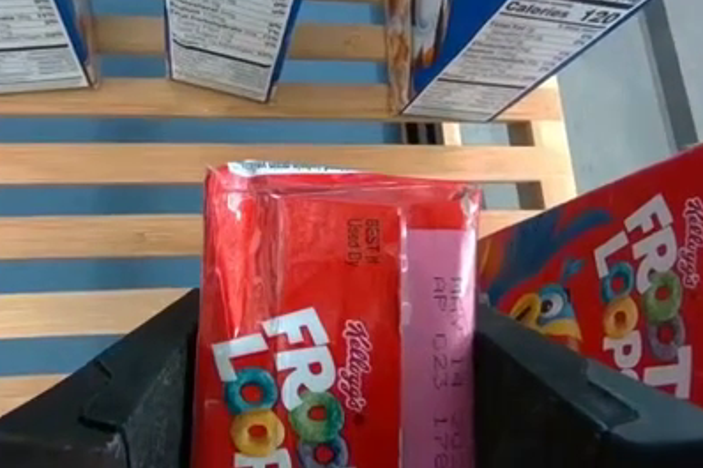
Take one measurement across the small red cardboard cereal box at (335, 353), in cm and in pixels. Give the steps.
Actual size ≈ 4.0 cm
Endpoints: (199, 351), (471, 356)
Apparent size = √((471 - 199)² + (356 - 351)²) = 272 px
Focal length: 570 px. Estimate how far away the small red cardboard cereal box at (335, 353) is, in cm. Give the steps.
Depth = focal length × actual size / apparent size = 570 × 4.0 / 272 = 8.4 cm
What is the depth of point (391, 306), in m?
0.085
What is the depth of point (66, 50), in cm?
18.6
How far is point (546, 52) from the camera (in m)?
0.182
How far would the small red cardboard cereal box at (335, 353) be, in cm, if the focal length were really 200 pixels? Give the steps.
Depth = focal length × actual size / apparent size = 200 × 4.0 / 272 = 2.9 cm
